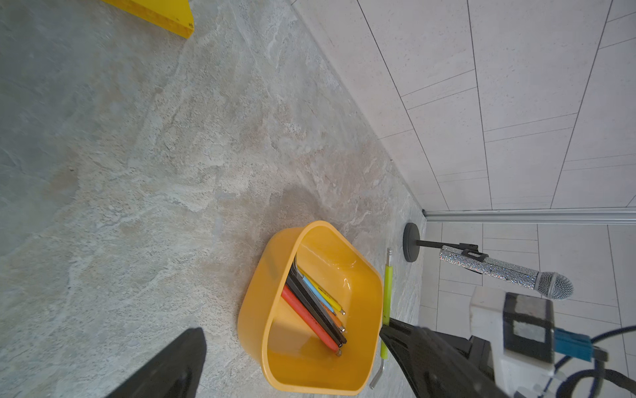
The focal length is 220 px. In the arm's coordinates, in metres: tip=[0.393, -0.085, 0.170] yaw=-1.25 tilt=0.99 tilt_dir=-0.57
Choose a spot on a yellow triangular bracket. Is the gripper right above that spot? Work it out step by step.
Yellow triangular bracket: pixel (169, 14)
Spot straight below the gripper: (173, 280)
Error right in the image ≈ -0.019 m
Error up in the image ≈ 0.209 m
Image right, in the arm's axes = (cos(yaw), sin(yaw)) = (cos(-1.25), sin(-1.25)) = (0.315, -0.949)
Image up, in the arm's axes = (-sin(yaw), cos(yaw)) = (0.949, 0.315)
Move = error right × image right + error up × image up = -0.019 × (0.315, -0.949) + 0.209 × (0.949, 0.315) = (0.192, 0.084) m
New position = tip + move = (0.393, -0.085) + (0.192, 0.084) = (0.585, -0.001) m
Length of the move = √(0.192² + 0.084²) = 0.210 m
Lined up (within 0.02 m)? 0.210 ≥ 0.02, so no
